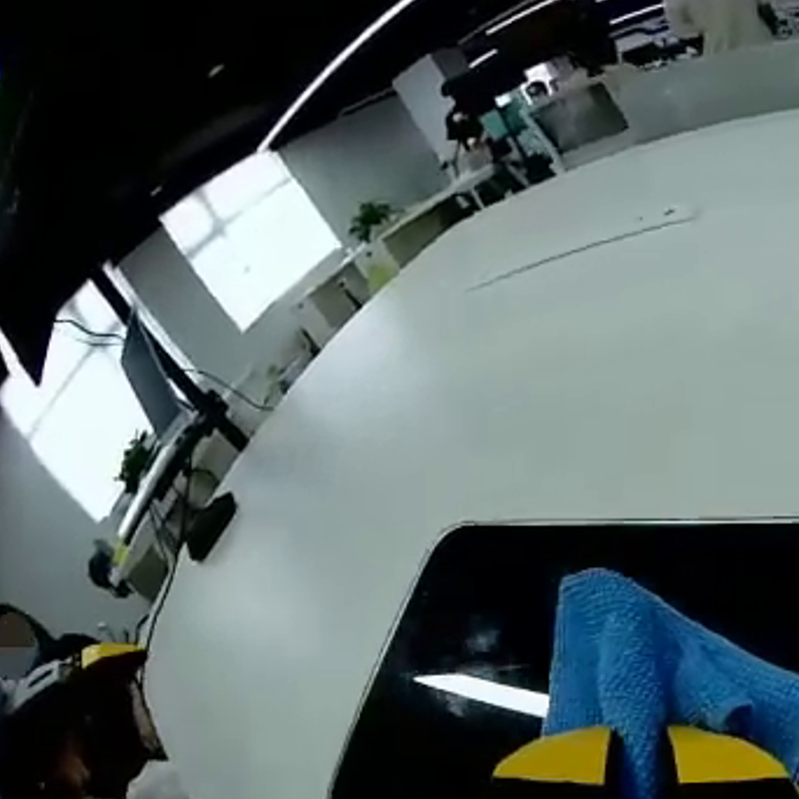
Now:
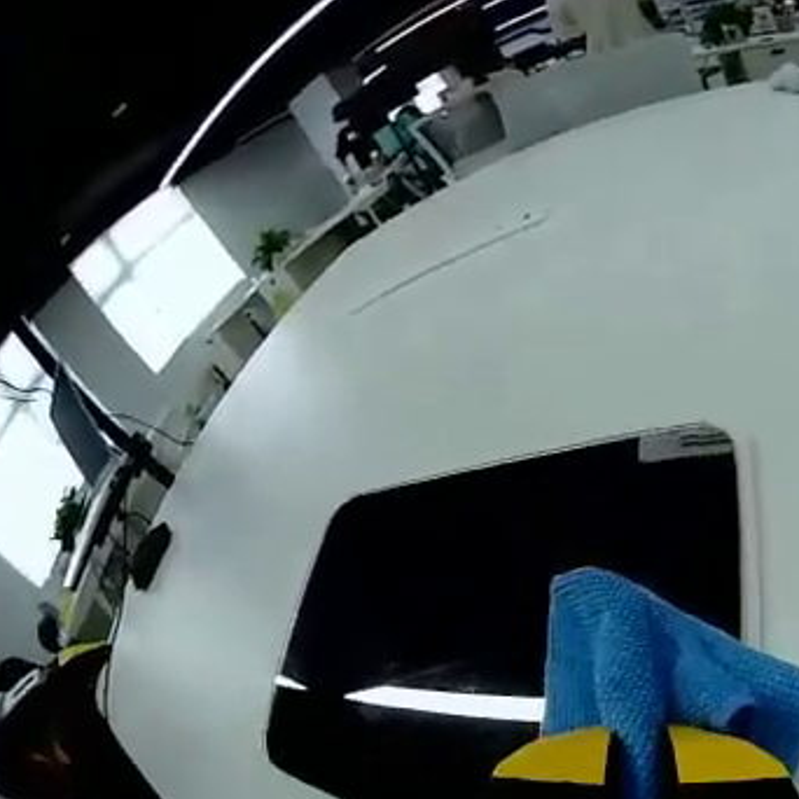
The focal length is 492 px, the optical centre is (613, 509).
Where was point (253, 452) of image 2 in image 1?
[335, 427]
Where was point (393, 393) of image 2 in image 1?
[503, 392]
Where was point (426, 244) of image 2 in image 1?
[539, 230]
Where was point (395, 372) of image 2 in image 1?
[506, 368]
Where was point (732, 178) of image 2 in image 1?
out of view
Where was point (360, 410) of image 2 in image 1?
[462, 405]
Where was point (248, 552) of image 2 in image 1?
[317, 547]
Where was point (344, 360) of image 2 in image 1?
[444, 345]
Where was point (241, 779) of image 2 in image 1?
out of view
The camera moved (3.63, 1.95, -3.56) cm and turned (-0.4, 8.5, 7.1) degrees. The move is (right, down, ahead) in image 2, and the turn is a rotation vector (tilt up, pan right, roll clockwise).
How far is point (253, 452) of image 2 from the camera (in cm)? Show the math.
In image 1: (335, 427)
Lens distortion: too large to triangulate
Depth by eye ~ 41.9 cm
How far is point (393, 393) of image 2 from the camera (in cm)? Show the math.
In image 1: (503, 392)
Lens distortion: too large to triangulate
Depth by eye ~ 32.9 cm
